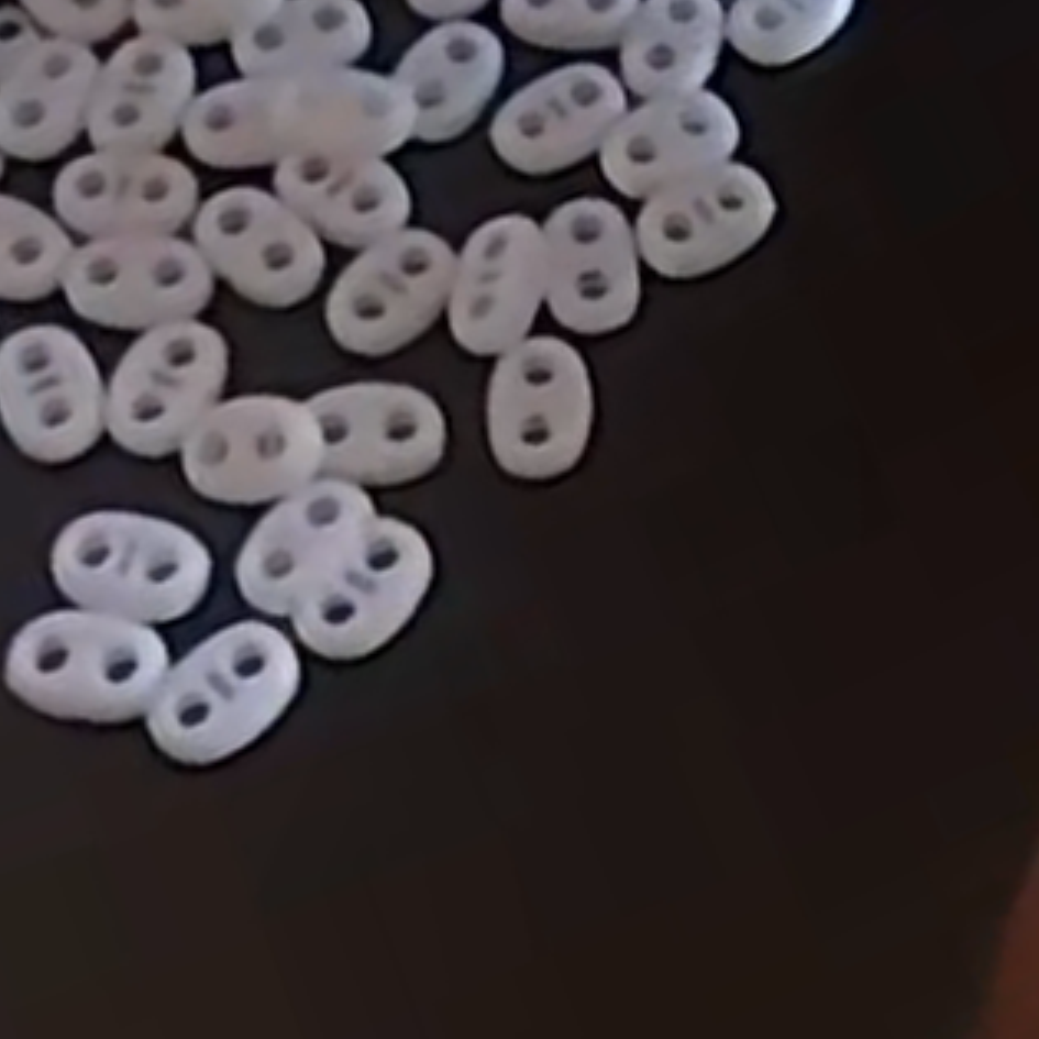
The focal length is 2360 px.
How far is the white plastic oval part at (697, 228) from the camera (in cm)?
37.1
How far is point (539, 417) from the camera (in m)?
0.352
